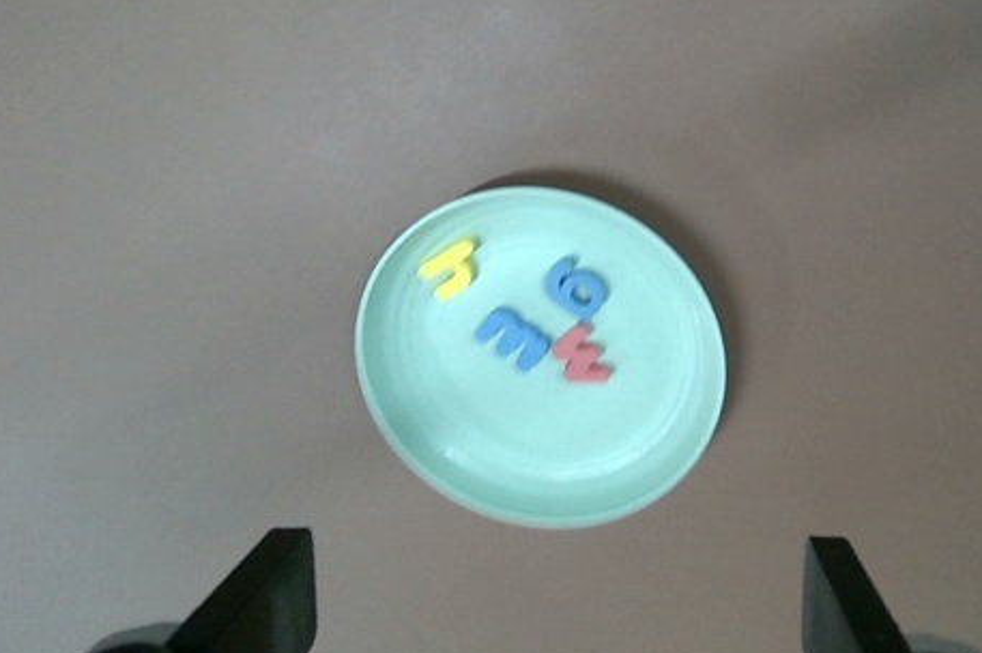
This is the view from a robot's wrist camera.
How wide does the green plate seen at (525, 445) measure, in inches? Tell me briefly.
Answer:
7.8 inches, roughly.
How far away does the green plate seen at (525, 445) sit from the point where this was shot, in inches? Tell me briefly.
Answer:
Estimated at 19.1 inches.
